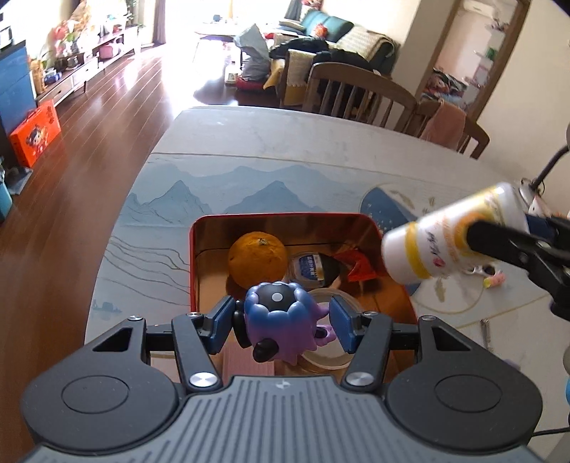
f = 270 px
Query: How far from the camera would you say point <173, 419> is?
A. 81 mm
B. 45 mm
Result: B.
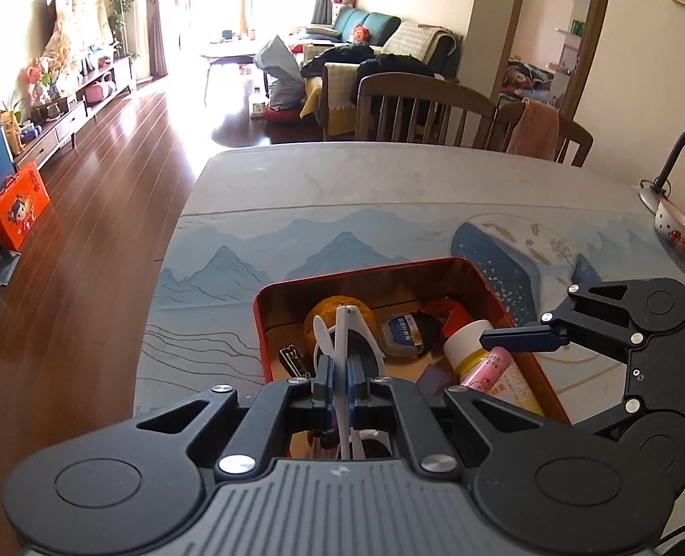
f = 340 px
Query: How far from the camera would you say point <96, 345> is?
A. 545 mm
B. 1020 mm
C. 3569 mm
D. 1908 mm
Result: B.
